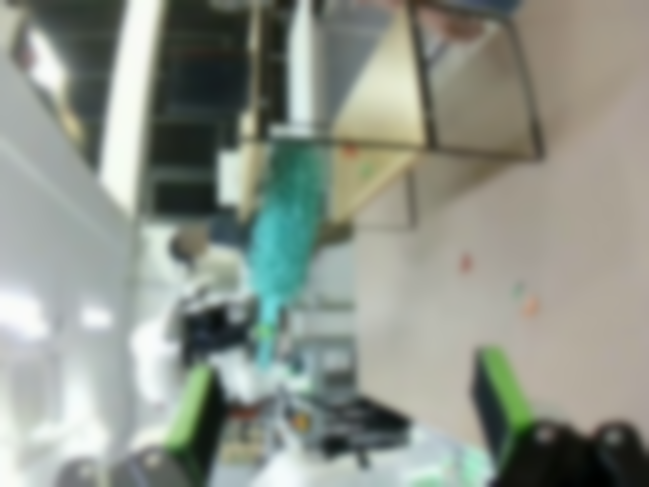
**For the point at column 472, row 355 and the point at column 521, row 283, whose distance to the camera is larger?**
point at column 472, row 355

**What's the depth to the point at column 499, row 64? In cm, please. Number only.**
60.8

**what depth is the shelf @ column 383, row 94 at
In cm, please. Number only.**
61.1

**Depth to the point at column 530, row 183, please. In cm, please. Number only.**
55.6

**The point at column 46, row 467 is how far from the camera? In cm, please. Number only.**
296.0

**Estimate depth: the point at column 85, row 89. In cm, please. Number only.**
515.6

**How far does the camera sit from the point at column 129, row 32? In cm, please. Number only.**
531.5

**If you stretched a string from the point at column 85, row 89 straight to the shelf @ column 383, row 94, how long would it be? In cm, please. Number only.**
575.8

